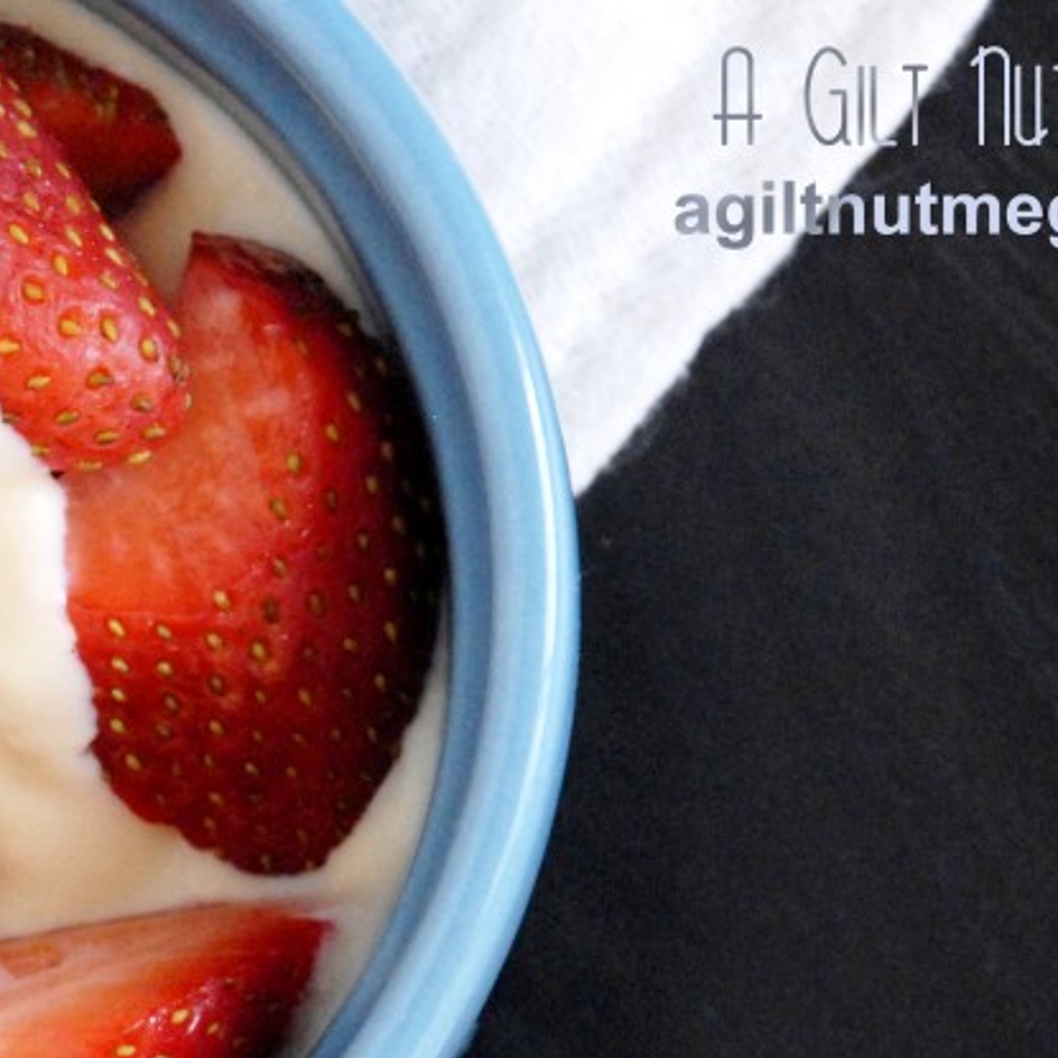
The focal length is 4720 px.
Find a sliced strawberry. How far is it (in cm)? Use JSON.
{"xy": [263, 572], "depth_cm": 23.4}
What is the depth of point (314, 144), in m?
0.236
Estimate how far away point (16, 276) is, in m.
0.226
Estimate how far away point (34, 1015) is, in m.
0.238
